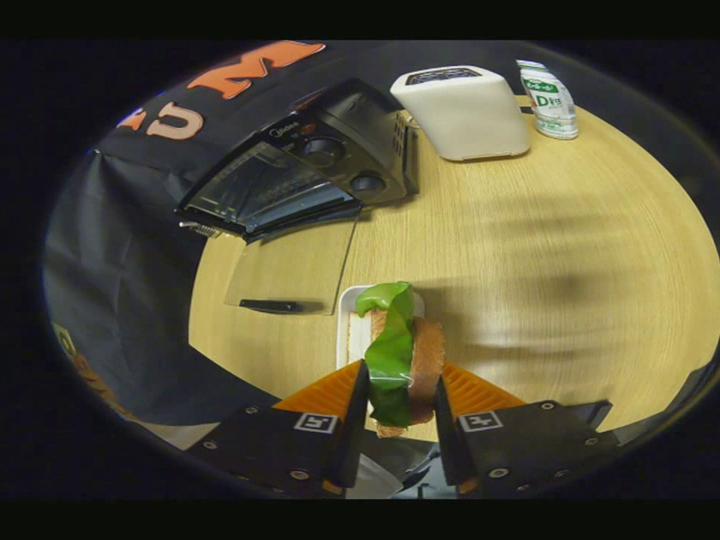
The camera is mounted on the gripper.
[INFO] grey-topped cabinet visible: No
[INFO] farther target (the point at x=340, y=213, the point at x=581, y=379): point at x=340, y=213
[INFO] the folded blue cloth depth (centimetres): Folded blue cloth not visible
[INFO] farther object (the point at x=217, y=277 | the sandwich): point at x=217, y=277
